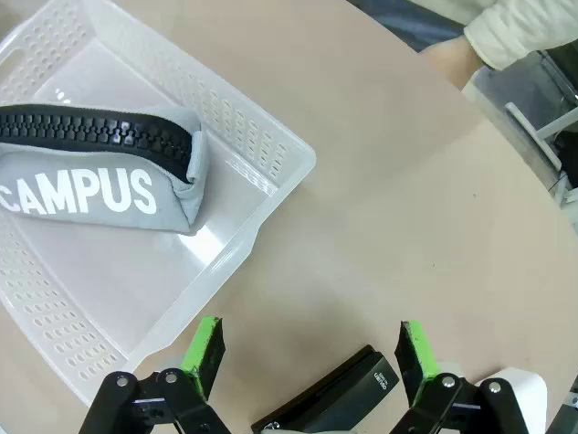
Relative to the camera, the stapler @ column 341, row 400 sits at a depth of 0.204m.
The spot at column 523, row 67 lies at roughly 1.250m from the camera.
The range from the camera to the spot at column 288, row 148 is 0.194m.
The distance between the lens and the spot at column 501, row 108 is 1.186m.
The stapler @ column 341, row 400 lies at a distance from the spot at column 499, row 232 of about 0.194m.
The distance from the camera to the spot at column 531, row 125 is 1.123m.
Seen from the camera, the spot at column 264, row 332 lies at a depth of 0.239m.
